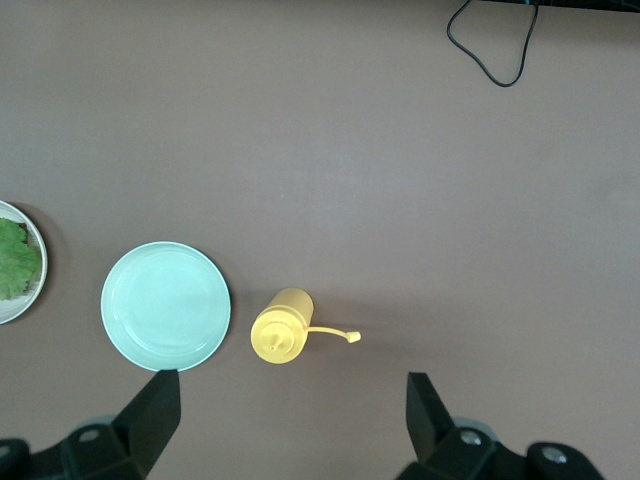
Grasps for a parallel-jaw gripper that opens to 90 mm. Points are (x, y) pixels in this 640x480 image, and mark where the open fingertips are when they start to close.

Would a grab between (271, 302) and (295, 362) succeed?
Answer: Yes

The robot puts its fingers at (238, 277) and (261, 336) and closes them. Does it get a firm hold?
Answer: No

